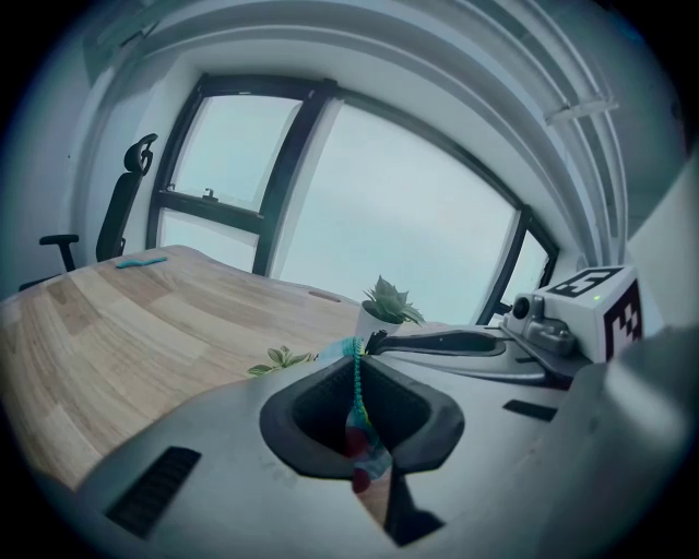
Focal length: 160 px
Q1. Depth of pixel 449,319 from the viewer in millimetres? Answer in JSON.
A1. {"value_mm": 1164}

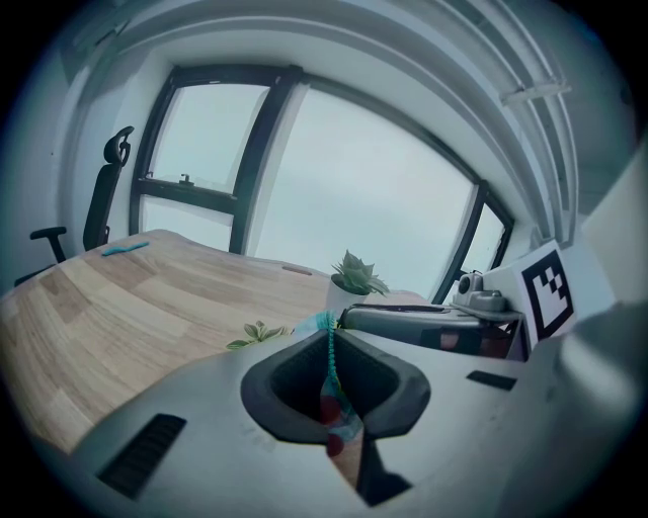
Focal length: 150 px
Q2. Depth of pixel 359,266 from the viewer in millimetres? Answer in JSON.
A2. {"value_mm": 401}

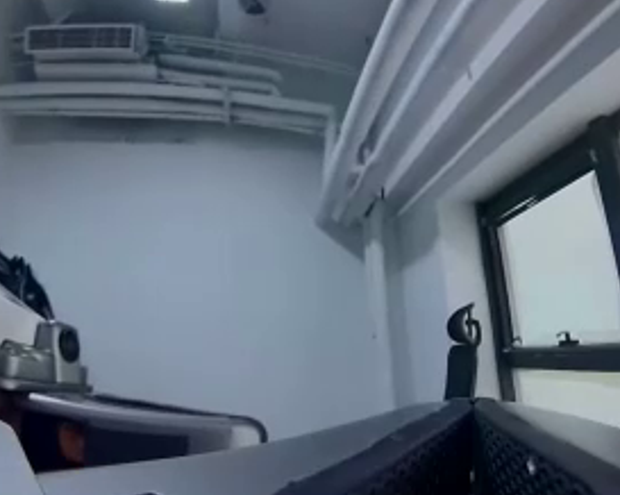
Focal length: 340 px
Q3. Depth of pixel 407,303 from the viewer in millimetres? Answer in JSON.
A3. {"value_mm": 2223}

